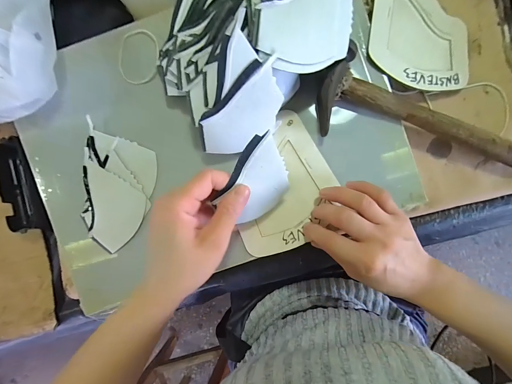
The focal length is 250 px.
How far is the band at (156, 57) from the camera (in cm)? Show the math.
Opposite edges: (138, 28), (138, 85)
Physical size ≈ 6.2 cm
Size in pixels = 85 - 28 = 57 px
Depth = focal length × physical size / size in pixels = 250 × 6.2 / 57 = 27.2 cm
